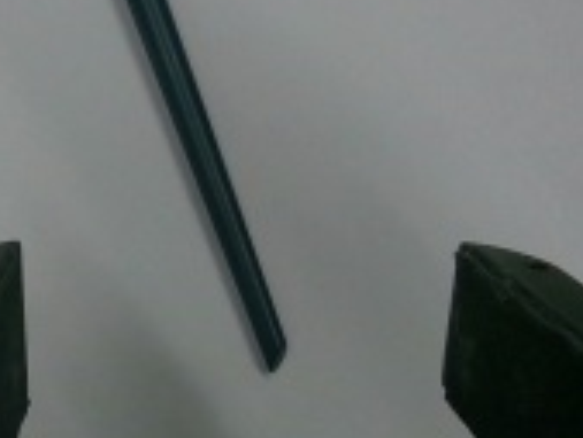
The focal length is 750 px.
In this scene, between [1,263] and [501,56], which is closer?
[1,263]

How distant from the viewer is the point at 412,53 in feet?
0.57

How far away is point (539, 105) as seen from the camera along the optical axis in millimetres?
183

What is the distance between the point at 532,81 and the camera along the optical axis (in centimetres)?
18.4

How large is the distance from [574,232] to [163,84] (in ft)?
0.32

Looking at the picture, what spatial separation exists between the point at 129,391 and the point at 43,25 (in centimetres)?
7.5

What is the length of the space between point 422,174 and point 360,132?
0.02 meters

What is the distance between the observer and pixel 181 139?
0.495 feet

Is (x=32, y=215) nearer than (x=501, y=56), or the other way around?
(x=32, y=215)

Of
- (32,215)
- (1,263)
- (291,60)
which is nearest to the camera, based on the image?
(1,263)

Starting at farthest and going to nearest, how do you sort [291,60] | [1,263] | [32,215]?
1. [291,60]
2. [32,215]
3. [1,263]

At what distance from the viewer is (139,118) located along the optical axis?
0.15 m

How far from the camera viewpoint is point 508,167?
0.581ft

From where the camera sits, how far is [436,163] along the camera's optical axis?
17.1 cm

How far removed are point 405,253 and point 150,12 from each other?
2.87 inches

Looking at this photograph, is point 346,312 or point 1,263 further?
point 346,312

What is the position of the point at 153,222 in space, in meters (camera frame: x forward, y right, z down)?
(0.147, -0.028, 0.001)

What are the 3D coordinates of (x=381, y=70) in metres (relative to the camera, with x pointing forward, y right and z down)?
(0.171, 0.019, -0.032)

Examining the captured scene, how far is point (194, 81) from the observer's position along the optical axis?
0.498ft

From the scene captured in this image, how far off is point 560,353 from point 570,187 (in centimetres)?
10.6

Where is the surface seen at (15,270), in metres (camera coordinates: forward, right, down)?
(0.092, -0.035, 0.007)

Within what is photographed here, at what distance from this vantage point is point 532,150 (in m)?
0.18
